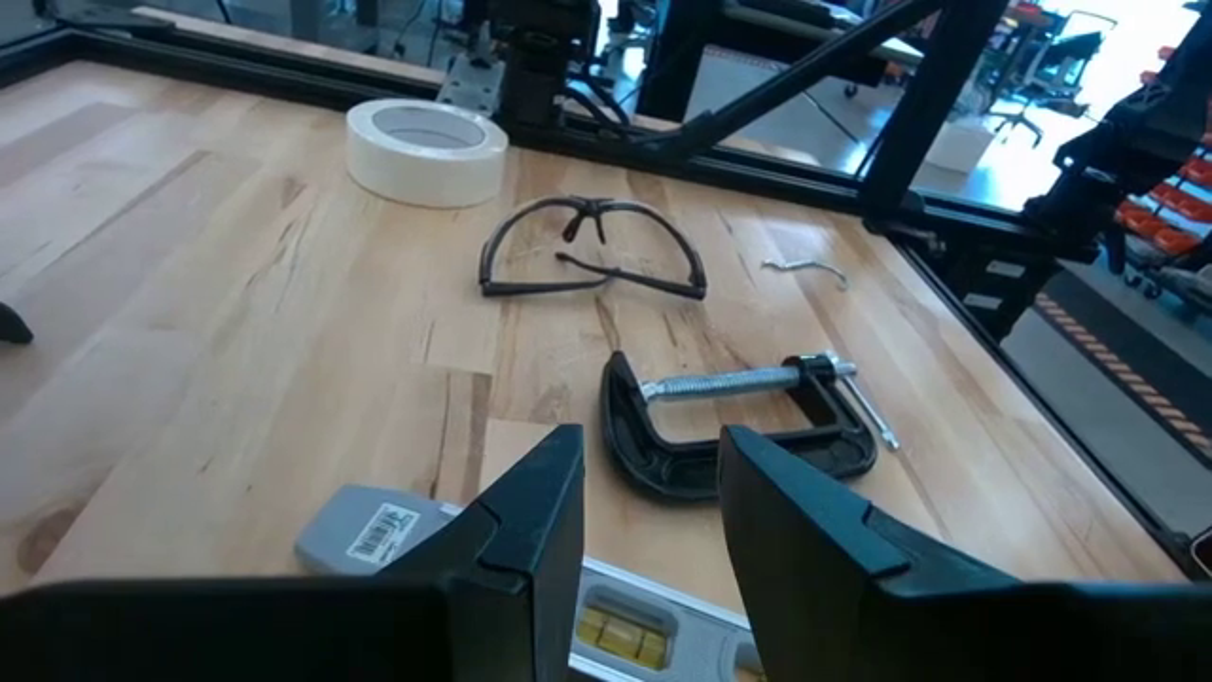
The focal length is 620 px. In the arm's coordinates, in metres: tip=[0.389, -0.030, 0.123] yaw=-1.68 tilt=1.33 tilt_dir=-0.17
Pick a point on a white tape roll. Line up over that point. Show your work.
White tape roll: pixel (427, 148)
Spot straight below the gripper: below the image
Offset right in the image ~ -0.124 m
Offset up in the image ~ 0.348 m
Image right, in the arm's axes = (cos(yaw), sin(yaw)) = (cos(-1.68), sin(-1.68)) = (-0.109, -0.994)
Image up, in the arm's axes = (-sin(yaw), cos(yaw)) = (0.994, -0.109)
Move = offset right * image right + offset up * image up = -0.124 * (-0.109, -0.994) + 0.348 * (0.994, -0.109) = (0.359, 0.085) m
New position = tip + move = (0.389, -0.030) + (0.359, 0.085) = (0.748, 0.055) m
Length of the move = sqrt(0.359**2 + 0.085**2) = 0.369 m
Lined up before moving (within 0.02 m)? 0.369 >= 0.02, so no
